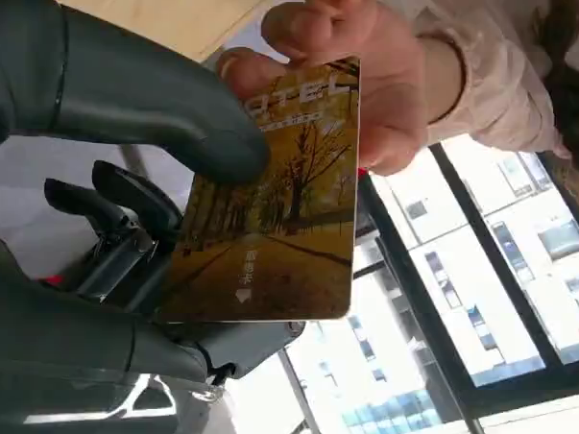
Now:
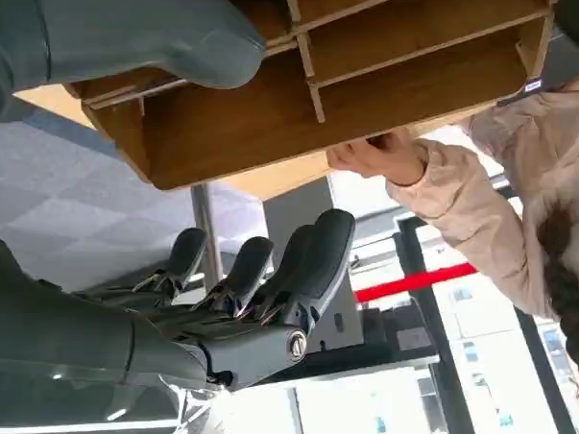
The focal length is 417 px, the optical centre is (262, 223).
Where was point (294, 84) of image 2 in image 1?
out of view
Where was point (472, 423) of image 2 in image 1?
[445, 326]
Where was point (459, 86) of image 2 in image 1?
out of view
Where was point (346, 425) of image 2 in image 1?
[332, 357]
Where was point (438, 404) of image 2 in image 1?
[412, 317]
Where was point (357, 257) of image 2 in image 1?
hidden
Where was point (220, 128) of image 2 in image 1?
out of view
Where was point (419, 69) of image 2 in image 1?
out of view
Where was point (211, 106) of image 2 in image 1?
out of view
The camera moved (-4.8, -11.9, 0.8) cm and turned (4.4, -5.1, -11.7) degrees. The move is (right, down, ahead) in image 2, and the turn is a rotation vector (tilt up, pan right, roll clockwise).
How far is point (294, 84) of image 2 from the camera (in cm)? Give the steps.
Same point in image 1: out of view, so can't triangulate
Estimated depth ≈ 22.4 cm
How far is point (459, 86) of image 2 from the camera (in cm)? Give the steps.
Same point in image 1: out of view, so can't triangulate
Estimated depth ≈ 19.9 cm
